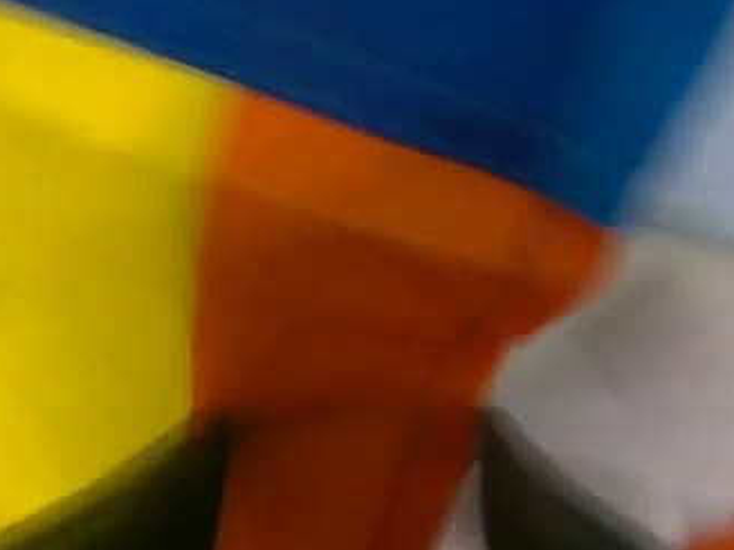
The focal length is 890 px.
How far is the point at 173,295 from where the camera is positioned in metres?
0.14

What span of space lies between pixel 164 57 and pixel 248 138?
17mm

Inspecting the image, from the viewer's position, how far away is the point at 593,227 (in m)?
0.14

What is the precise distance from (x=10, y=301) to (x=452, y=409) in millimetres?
73

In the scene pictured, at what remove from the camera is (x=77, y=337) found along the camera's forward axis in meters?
0.14

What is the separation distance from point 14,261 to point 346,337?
0.177 ft

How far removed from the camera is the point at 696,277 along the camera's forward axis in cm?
13.6

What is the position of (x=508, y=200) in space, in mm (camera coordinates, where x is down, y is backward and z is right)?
(-11, -134, 21)

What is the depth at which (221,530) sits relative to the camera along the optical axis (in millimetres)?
152

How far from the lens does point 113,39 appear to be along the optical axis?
13.4 cm

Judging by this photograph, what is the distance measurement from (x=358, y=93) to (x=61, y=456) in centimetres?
7.8

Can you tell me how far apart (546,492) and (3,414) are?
3.64 inches

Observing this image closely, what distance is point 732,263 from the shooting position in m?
0.14

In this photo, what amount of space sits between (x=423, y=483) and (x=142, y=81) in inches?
3.07

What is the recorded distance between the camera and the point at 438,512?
148 millimetres

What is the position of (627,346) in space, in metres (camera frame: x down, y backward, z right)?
(0.012, -0.140, 0.042)

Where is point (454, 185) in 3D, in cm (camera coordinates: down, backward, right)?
(-1.3, -13.4, 1.3)

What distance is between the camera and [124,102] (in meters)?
0.14
